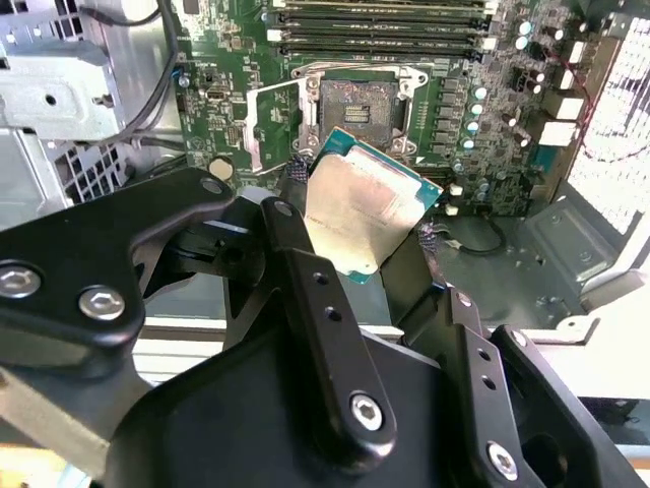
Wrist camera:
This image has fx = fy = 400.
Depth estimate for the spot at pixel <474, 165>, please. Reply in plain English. From where the picture was taken, the spot at pixel <474, 165> is about 341 millimetres away.
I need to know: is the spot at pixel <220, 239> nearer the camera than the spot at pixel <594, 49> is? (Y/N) Y
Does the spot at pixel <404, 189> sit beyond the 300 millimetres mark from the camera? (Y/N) N
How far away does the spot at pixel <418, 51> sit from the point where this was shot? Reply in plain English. The spot at pixel <418, 51> is at a depth of 291 millimetres.
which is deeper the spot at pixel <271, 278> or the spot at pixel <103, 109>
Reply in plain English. Of the spot at pixel <271, 278> and the spot at pixel <103, 109>, the one farther from the camera is the spot at pixel <103, 109>.
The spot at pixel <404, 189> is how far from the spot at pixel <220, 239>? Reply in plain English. The direct distance between the spot at pixel <220, 239> and the spot at pixel <404, 189> works out to 68 millimetres.
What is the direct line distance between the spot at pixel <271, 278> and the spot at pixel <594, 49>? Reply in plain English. The Euclidean distance from the spot at pixel <271, 278> to the spot at pixel <594, 49> measures 302 millimetres.
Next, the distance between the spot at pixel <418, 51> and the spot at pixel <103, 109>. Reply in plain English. The real-world distance between the spot at pixel <418, 51> and the spot at pixel <103, 109> is approximately 216 millimetres.
